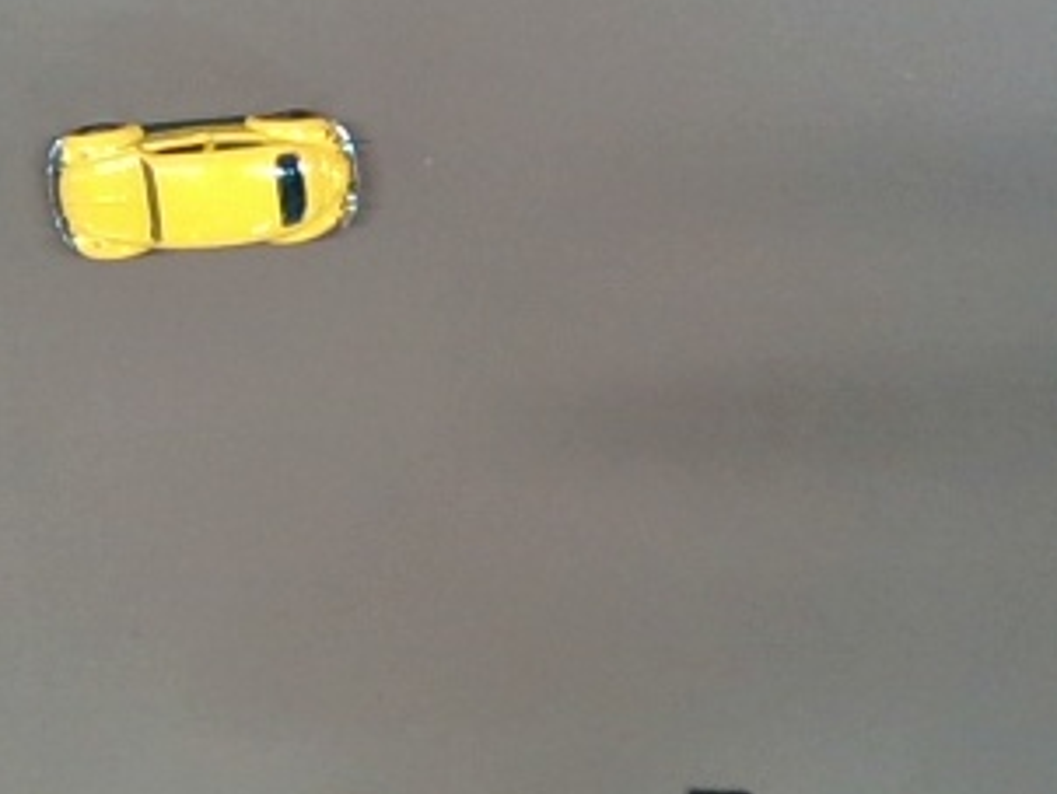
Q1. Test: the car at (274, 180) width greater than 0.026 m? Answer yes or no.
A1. Yes

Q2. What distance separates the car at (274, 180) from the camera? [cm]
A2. I'd say 47.1 cm.

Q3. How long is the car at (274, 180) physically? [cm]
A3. close to 11.0 cm

